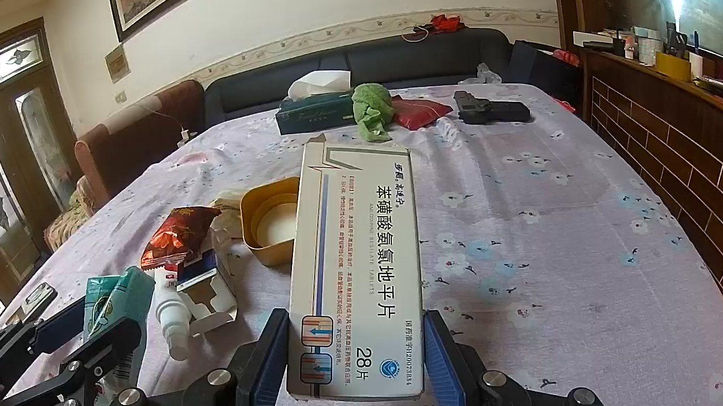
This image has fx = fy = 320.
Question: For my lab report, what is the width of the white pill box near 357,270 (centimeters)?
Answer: It measures about 5.0 centimeters.

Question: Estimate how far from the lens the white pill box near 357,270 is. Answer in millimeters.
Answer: Roughly 122 millimeters from the viewpoint.

